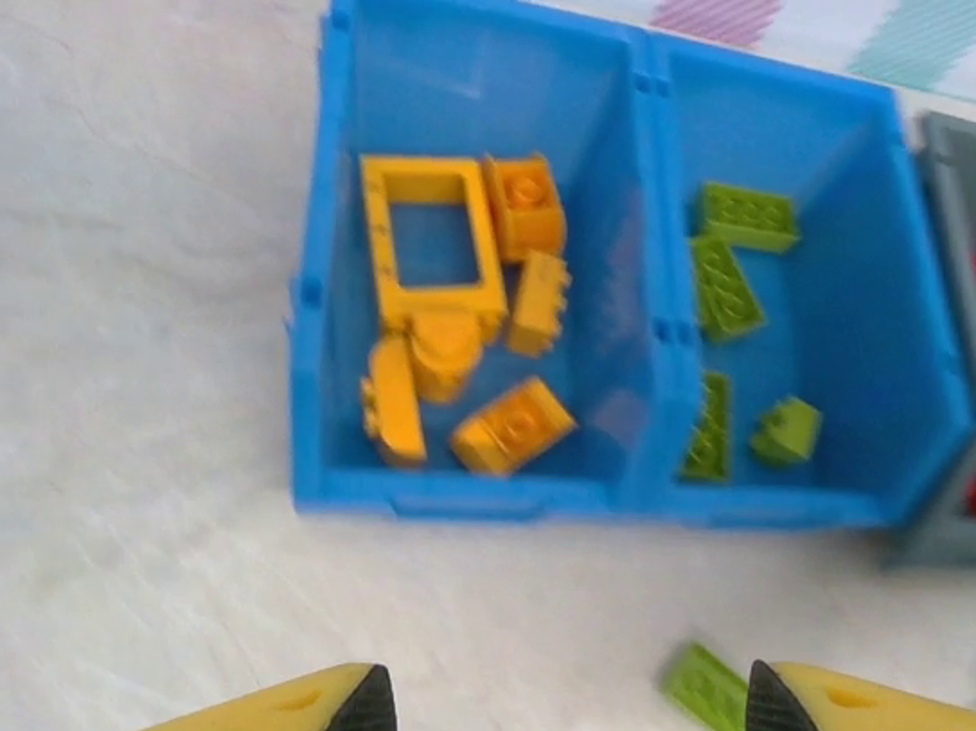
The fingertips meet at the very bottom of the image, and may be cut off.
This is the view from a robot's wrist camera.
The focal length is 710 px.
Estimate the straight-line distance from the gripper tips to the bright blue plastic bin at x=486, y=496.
221 mm
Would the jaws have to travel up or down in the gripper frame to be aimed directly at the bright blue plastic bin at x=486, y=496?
down
